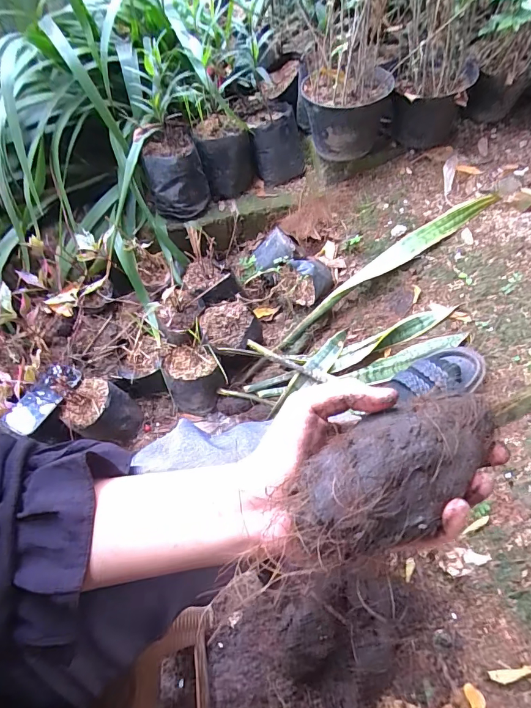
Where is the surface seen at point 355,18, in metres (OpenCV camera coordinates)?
(0.162, -0.606, 0.713)

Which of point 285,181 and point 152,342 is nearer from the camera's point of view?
point 152,342

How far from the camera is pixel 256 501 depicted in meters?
0.209

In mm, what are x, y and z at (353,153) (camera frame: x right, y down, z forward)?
(193, -437, 861)

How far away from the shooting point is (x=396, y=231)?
800 millimetres

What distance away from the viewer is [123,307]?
890 mm

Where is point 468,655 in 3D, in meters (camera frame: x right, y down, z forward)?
(0.269, 0.401, 0.525)

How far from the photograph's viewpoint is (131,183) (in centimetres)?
83.9

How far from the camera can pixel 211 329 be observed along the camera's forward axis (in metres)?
0.789

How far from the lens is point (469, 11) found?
0.741m

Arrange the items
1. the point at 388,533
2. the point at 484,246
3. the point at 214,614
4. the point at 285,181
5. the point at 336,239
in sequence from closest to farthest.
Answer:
the point at 388,533 → the point at 214,614 → the point at 484,246 → the point at 336,239 → the point at 285,181

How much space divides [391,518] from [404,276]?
26.23 inches

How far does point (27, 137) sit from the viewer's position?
79.5 centimetres

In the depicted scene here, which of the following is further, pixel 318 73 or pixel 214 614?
pixel 318 73

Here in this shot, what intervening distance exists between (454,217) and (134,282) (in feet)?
2.215

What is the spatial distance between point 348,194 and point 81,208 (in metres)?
0.658

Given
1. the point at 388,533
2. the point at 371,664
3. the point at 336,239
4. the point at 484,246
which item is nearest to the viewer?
the point at 388,533

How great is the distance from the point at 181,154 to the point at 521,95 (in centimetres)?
74.8

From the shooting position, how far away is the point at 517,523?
539 millimetres

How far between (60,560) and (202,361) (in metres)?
0.554

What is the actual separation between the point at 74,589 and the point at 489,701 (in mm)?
563

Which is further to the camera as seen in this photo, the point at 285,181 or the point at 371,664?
the point at 285,181

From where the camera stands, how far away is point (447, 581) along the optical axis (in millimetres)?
572
